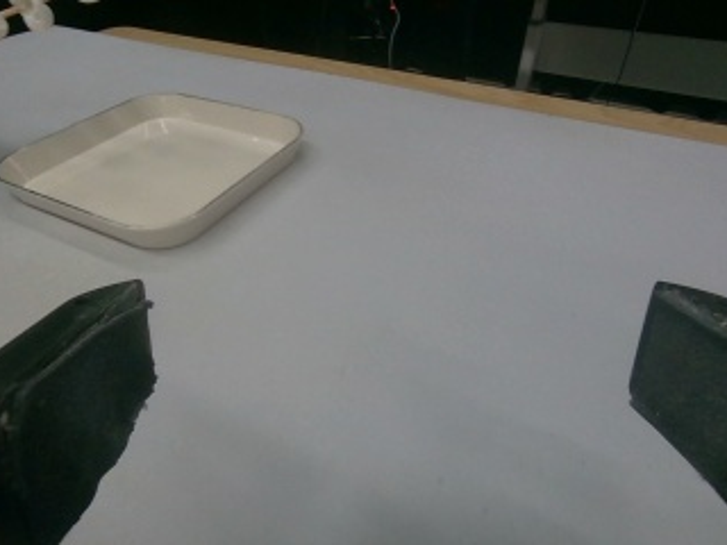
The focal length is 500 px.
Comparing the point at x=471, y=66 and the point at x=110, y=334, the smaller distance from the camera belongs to the point at x=110, y=334.
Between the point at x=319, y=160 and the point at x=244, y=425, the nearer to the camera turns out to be the point at x=244, y=425.
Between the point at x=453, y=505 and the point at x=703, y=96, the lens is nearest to the point at x=453, y=505.
